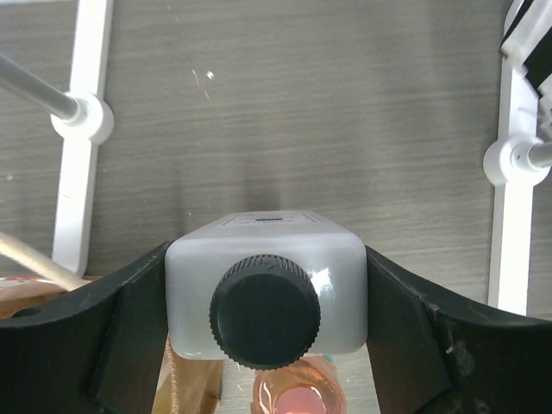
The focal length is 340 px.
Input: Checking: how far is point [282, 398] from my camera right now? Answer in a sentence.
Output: I'd estimate 19.8 centimeters.
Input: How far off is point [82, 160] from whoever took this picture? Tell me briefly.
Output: Around 36.6 centimeters.
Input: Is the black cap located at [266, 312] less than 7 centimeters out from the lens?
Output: Nope.
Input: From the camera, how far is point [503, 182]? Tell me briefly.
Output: 36.3 centimeters.
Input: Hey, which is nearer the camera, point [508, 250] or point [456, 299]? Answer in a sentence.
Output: Point [456, 299] is nearer.
